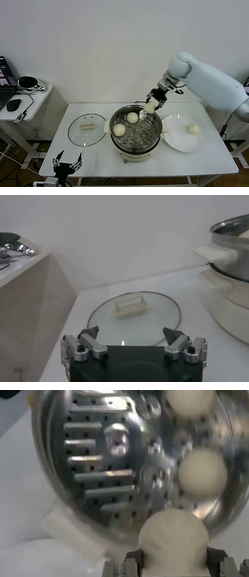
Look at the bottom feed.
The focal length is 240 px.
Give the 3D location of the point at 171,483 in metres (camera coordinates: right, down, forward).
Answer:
(0.071, 0.000, 0.359)

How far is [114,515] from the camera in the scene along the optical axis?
0.347m

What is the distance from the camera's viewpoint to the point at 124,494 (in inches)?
13.83

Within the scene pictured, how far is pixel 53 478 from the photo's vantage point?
26.9cm

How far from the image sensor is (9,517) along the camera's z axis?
0.468 m

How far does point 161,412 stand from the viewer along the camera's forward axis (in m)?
0.366

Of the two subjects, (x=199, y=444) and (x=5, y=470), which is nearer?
(x=199, y=444)

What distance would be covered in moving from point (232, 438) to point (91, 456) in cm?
22.1

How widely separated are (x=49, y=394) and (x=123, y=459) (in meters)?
0.120

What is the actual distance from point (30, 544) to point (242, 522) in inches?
17.83

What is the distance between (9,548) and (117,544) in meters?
0.253

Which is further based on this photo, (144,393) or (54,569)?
(54,569)

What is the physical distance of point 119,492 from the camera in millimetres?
350

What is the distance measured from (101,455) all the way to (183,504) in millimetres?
140

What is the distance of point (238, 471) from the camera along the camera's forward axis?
0.341 m

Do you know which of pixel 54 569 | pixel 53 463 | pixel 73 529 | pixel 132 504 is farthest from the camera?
pixel 54 569

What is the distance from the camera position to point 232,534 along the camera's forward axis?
522 millimetres

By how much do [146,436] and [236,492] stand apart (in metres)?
0.155

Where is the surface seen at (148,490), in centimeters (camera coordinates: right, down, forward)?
(3.7, 1.0, 35.6)

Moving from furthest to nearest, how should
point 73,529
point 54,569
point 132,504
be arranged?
point 54,569
point 132,504
point 73,529

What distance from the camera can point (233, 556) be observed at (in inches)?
20.31

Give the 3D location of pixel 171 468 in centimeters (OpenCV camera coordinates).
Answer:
(7.2, -2.3, 36.0)
